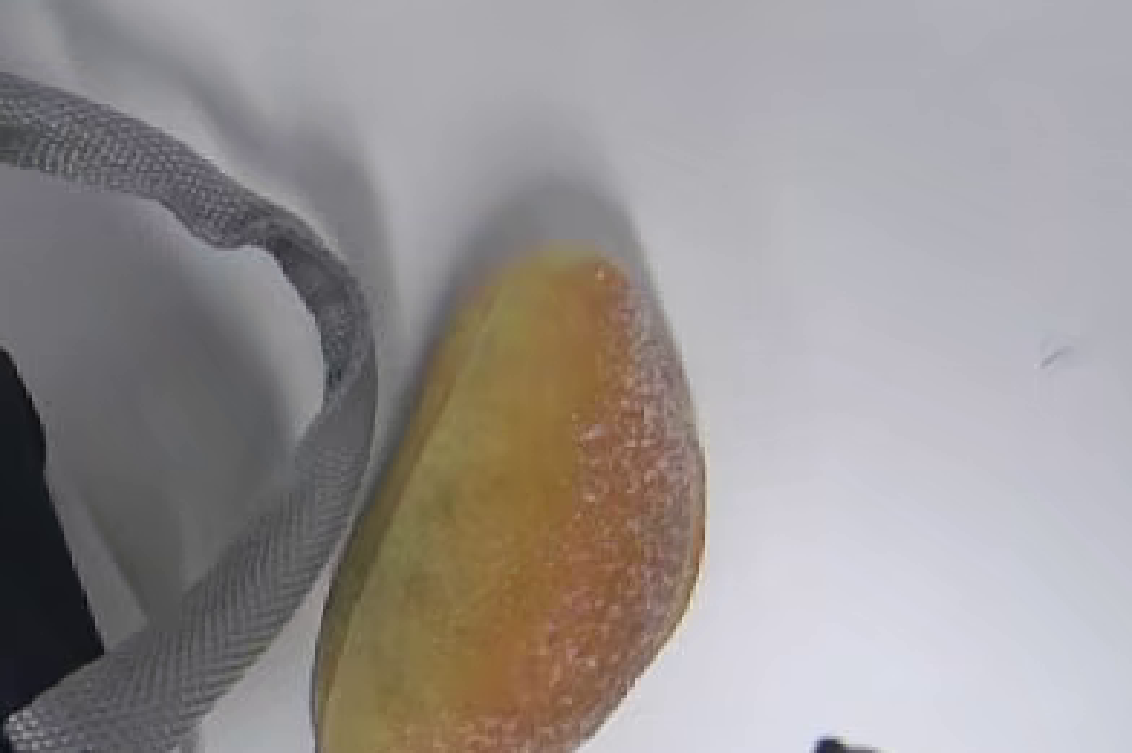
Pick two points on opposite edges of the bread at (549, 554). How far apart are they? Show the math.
True span ~ 6.2 cm
Edge pixels: (383, 480), (681, 614)
Apparent span = sqrt((681 - 383)**2 + (614 - 480)**2) = 327 px
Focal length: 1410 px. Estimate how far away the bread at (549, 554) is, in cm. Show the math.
Distance = focal length * true span / apparent span = 1410 * 6.2 / 327 = 26.7 cm
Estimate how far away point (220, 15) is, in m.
0.308
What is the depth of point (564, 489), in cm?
24.9
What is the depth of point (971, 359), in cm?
29.0
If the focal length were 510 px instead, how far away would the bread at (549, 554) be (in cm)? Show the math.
Distance = focal length * true span / apparent span = 510 * 6.2 / 327 = 9.7 cm
